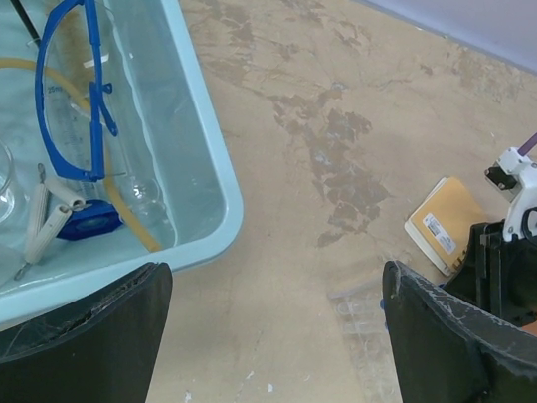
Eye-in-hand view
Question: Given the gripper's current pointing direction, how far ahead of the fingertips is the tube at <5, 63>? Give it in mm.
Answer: Approximately 200 millimetres.

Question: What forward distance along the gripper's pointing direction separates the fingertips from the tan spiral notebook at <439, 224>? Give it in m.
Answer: Approximately 0.234 metres.

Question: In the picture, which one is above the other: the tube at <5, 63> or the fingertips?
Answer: The tube at <5, 63> appears above the fingertips in the picture.

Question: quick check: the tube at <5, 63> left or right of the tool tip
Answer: Hmm, left.

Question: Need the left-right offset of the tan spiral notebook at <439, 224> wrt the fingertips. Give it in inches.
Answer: 6.8 inches to the right to line up with the tan spiral notebook at <439, 224>.

